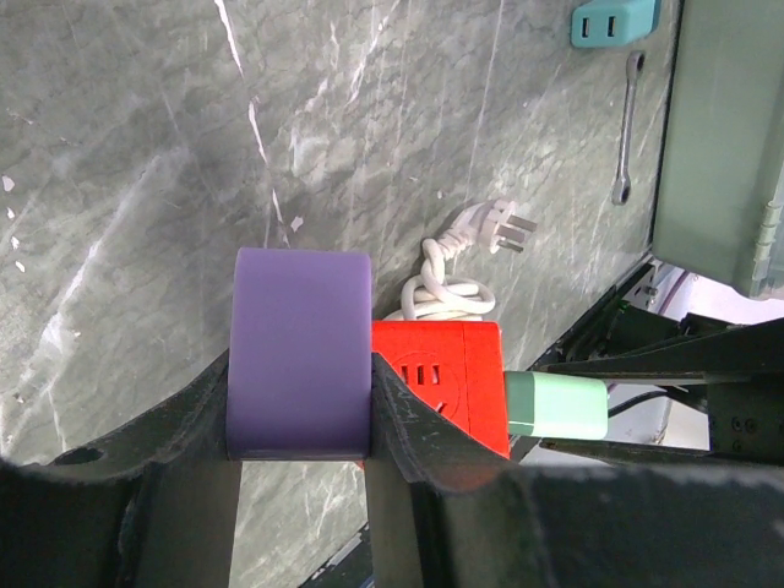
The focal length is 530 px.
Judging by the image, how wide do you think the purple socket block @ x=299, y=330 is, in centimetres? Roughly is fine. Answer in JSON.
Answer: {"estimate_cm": 3}
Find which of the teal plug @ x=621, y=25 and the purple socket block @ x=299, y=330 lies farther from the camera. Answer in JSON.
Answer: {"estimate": "teal plug"}
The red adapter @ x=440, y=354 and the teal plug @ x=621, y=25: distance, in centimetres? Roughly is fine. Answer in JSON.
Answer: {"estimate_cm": 28}
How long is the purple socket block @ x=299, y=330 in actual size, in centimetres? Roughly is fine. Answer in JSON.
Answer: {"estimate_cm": 5}
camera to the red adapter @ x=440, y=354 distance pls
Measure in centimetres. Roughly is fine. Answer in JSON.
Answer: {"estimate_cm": 21}
